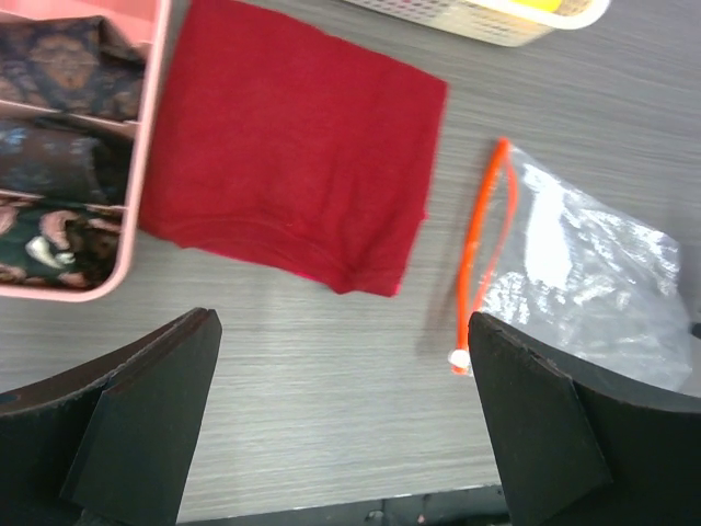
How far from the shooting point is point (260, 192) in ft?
1.197

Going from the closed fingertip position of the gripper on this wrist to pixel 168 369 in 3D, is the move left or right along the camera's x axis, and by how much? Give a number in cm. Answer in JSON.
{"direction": "left", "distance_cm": 4.2}

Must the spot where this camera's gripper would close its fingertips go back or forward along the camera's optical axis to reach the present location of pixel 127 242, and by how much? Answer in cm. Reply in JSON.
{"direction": "forward", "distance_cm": 13.0}

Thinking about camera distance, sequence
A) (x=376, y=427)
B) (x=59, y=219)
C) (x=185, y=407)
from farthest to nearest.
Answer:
(x=376, y=427) → (x=59, y=219) → (x=185, y=407)

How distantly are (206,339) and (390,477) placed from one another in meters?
0.347

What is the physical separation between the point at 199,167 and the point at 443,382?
0.311 metres

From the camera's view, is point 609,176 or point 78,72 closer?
point 78,72

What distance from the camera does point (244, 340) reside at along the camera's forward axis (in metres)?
0.380

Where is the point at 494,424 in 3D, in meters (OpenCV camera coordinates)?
(0.041, 0.046, 0.123)

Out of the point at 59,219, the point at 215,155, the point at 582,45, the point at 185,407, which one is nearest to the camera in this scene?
the point at 185,407

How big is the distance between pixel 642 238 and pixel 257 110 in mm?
501

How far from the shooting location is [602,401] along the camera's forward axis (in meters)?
0.072

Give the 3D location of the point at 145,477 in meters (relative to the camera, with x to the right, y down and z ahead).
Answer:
(-0.046, 0.047, 0.095)

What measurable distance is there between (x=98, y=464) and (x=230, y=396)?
1.025 feet

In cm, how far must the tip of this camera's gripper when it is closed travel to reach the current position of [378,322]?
27.8

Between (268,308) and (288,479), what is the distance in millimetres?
155

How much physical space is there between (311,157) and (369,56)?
0.112 meters

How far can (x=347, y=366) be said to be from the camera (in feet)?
1.345

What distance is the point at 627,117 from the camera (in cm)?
55.8

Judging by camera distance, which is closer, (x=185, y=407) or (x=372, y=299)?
(x=185, y=407)

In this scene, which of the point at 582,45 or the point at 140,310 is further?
the point at 582,45

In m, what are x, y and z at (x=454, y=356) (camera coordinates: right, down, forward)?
(0.100, 0.089, 0.418)

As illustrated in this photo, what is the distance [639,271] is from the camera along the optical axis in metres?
0.546

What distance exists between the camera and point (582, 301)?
0.511 metres

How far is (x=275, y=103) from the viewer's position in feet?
1.211

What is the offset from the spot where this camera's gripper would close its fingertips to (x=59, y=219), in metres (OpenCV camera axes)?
(-0.179, -0.047, 0.116)

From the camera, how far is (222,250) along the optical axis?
0.364m
